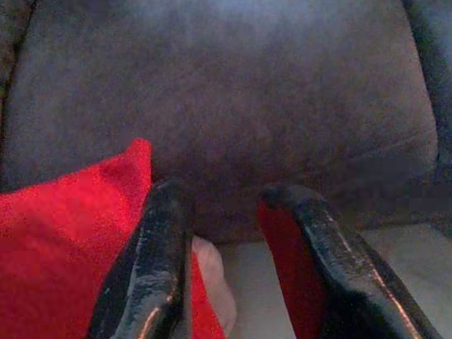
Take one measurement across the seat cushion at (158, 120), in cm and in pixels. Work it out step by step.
Real size ≈ 46.1 cm
Edge pixels: (6, 120), (433, 120)
Size in pixels = 433 - 6 = 427 px
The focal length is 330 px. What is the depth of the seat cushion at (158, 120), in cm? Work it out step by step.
Depth = focal length × real size / size in pixels = 330 × 46.1 / 427 = 35.6 cm
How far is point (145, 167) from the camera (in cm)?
31.9
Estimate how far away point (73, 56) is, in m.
0.41
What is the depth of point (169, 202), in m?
0.08
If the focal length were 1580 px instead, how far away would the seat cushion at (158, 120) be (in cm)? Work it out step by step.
Depth = focal length × real size / size in pixels = 1580 × 46.1 / 427 = 170.6 cm
